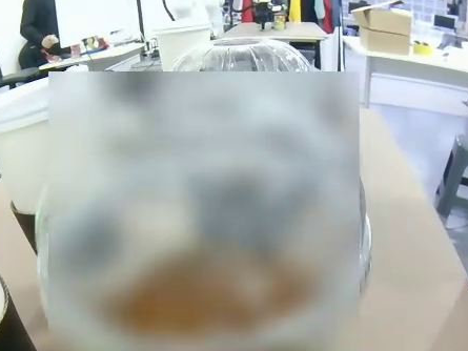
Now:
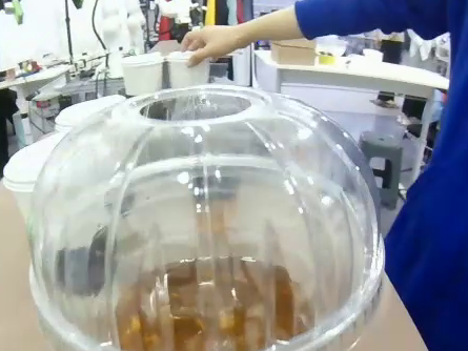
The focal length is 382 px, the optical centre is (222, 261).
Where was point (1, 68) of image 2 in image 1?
[63, 44]
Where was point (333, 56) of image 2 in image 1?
[429, 46]
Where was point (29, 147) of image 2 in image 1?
out of view
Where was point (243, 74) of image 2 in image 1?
[330, 62]
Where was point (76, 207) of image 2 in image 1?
moved
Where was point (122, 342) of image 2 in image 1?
moved
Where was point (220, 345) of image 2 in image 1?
moved
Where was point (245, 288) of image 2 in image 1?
moved
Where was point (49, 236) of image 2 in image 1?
moved
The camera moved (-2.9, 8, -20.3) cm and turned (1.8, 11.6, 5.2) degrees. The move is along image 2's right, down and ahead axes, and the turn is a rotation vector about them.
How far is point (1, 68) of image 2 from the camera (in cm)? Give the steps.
In image 1: (63, 44)
Lens distortion: too large to triangulate
Depth ≈ 171.6 cm
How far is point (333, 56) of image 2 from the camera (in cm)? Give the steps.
In image 1: (429, 46)
Lens distortion: too large to triangulate
Depth ≈ 168.8 cm
